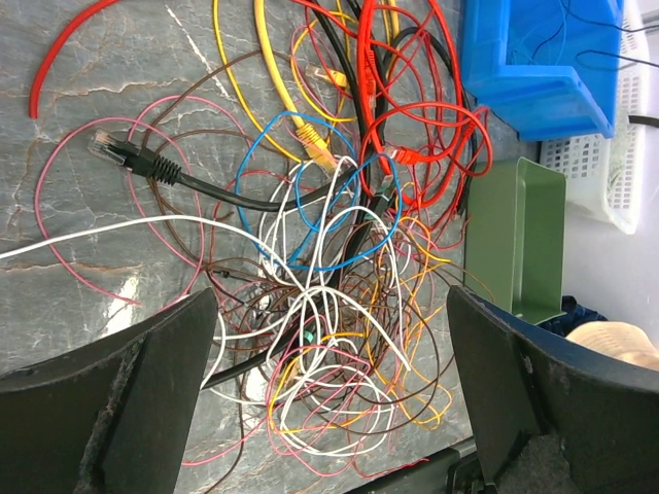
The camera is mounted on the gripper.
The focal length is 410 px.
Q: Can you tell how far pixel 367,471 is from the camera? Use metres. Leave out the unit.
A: 0.373
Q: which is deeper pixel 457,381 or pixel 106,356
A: pixel 457,381
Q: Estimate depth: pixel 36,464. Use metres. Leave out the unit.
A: 0.062
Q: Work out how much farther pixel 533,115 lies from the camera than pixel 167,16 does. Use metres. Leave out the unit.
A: 0.280
